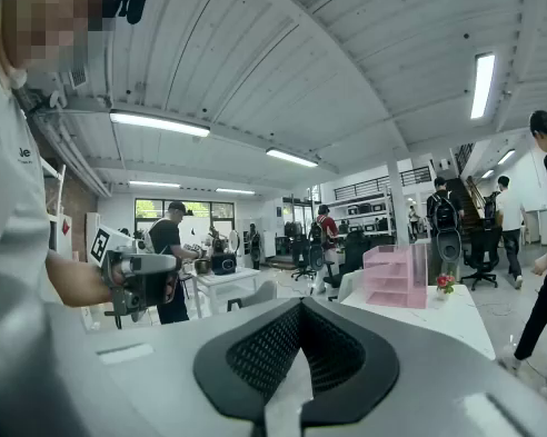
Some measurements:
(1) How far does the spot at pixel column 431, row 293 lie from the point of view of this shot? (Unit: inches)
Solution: Around 25.3 in.
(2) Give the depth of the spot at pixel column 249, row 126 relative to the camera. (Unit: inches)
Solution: Around 98.7 in.
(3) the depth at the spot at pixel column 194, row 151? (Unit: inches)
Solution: Around 125.7 in.
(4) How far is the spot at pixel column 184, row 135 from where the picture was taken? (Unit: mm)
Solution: Around 2574 mm.
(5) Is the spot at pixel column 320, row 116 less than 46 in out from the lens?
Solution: No.
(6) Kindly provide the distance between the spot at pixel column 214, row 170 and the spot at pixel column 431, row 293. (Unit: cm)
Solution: Around 464.7 cm.
